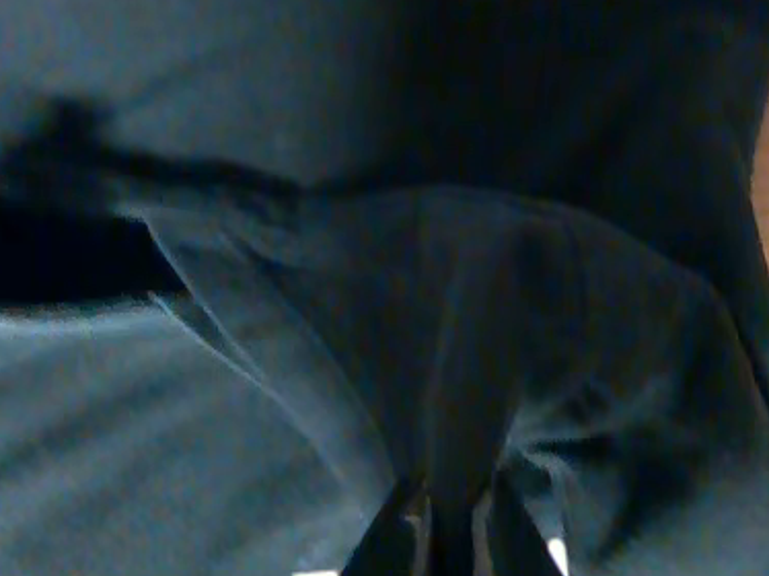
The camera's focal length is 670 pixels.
distance, fingertips to the garment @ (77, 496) - 10.0 cm
